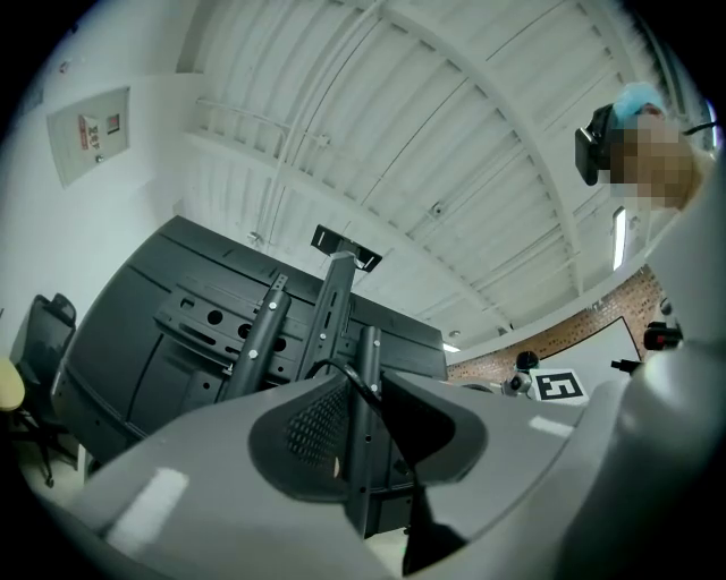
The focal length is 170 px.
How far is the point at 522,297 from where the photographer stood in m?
2.24

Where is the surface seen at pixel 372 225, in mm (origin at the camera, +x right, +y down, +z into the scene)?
(98, -630, 1575)

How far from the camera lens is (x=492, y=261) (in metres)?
1.84

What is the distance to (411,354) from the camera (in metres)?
0.56

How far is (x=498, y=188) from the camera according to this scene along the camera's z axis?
119.7 centimetres

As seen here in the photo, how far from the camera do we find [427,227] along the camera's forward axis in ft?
5.43

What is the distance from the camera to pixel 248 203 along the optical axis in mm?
1589

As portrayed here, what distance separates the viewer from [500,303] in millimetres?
2335

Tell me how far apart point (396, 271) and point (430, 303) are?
0.88m

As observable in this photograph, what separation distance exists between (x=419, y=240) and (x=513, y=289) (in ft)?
5.91

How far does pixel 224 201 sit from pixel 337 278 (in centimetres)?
216.1

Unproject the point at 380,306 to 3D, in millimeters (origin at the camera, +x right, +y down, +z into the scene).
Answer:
(69, 55, 642)

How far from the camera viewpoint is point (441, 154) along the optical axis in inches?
43.30

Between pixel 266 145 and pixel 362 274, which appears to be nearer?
pixel 266 145

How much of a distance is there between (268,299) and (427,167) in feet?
5.15

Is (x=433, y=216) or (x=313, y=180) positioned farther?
(x=433, y=216)

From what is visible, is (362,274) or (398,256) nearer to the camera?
(398,256)

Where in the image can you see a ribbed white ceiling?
(455, 125)
